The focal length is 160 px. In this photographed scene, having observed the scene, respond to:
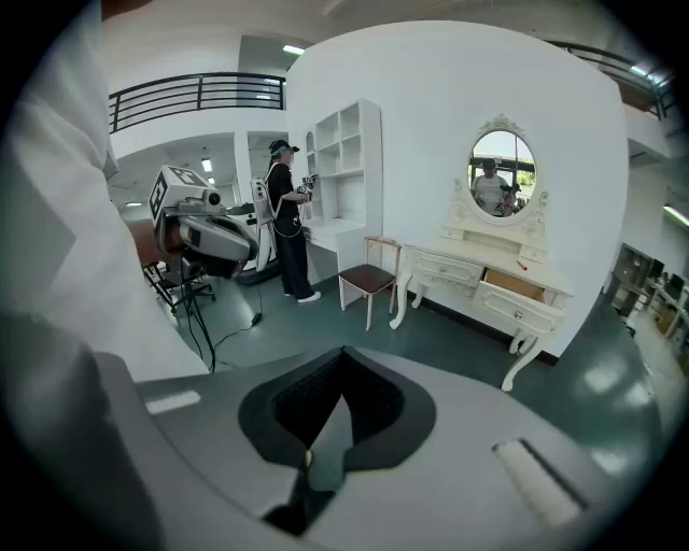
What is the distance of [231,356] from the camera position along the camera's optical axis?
1148 mm

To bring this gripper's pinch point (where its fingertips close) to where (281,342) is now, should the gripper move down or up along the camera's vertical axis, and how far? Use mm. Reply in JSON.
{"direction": "down", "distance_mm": 571}

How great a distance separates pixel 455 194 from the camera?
3.348 feet

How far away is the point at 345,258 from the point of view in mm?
1496

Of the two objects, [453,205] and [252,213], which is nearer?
[453,205]

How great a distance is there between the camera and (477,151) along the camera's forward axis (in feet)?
2.663

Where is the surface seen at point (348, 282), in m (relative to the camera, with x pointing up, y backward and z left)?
(-0.091, -1.356, -0.024)

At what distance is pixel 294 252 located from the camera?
151.6cm

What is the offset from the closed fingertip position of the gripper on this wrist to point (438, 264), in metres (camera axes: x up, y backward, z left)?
(0.098, -0.791, -0.567)

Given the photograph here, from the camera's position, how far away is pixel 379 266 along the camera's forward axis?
1.898 metres

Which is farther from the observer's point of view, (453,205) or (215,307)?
(215,307)

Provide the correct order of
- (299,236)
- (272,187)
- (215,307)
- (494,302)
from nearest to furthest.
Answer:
(494,302)
(272,187)
(299,236)
(215,307)

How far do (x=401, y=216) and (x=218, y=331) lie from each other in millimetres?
2232

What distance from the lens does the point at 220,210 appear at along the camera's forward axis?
189 mm

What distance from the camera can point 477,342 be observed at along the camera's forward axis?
3.657 ft

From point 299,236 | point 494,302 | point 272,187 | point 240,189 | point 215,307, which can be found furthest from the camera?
point 240,189

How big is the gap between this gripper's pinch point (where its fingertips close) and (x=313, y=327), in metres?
1.464

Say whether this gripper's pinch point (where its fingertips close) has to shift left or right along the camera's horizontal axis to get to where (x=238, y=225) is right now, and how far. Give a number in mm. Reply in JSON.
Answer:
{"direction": "left", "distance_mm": 127}

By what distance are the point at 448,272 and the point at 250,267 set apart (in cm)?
241.8

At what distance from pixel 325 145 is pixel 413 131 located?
0.989 m

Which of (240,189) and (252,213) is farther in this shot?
(240,189)

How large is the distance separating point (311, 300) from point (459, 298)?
60.39 inches

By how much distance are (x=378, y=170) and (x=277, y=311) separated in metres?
1.812

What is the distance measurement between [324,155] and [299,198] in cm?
86.7

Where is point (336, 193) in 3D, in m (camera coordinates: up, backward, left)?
(1.039, -2.025, 0.118)

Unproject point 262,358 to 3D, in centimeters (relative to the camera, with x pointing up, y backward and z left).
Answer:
(-71.5, -115.3, 68.0)

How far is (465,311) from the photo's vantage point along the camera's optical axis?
1301mm
